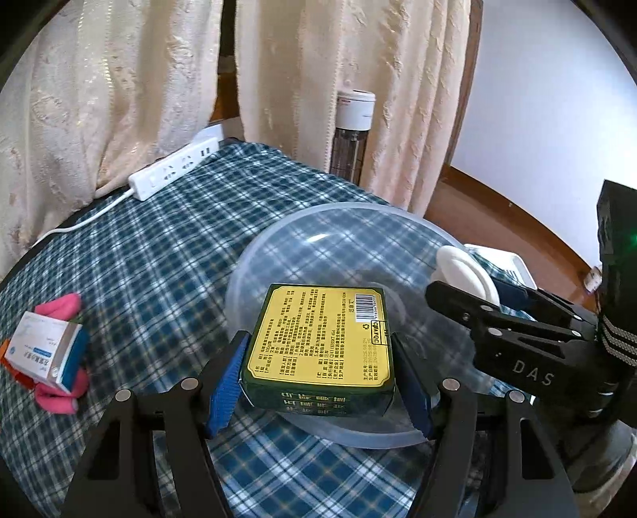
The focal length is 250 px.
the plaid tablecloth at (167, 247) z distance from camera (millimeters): 240
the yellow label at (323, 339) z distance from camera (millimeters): 106
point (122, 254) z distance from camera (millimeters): 230
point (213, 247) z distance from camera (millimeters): 242
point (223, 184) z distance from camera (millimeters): 337
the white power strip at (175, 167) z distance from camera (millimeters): 340
